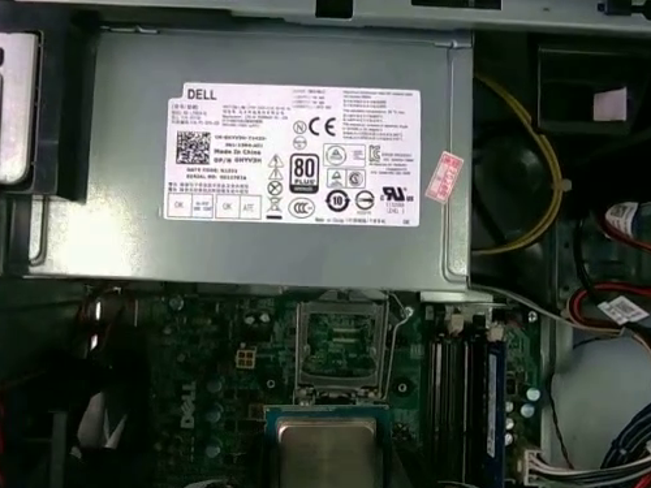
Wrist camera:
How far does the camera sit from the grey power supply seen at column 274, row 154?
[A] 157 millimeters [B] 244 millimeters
A

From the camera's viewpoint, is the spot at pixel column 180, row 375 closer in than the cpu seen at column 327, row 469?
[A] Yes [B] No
B

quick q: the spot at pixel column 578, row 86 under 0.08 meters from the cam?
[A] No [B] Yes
A

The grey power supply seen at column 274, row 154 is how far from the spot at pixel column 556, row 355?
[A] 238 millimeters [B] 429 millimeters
A

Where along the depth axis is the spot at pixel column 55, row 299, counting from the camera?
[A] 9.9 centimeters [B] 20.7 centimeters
B

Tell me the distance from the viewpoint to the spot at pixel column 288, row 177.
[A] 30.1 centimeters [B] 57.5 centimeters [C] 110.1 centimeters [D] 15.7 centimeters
D

